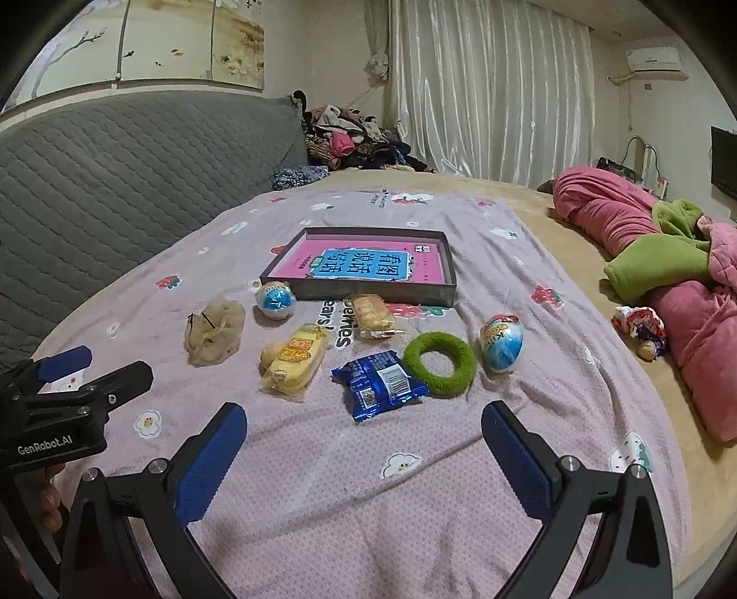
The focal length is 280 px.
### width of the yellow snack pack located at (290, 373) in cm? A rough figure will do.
roughly 4 cm

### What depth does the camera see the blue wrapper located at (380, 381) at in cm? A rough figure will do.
Approximately 25 cm.

